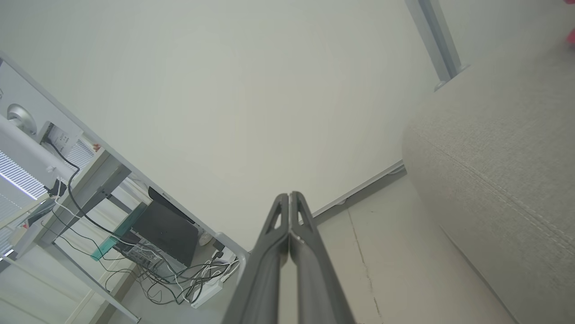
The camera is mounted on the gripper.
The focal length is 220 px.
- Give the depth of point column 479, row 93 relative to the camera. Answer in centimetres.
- Approximately 31.1 cm
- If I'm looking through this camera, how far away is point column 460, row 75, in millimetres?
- Approximately 398 mm
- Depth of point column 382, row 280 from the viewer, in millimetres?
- Approximately 602 mm
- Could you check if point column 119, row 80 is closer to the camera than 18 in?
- No
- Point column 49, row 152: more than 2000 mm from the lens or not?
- No
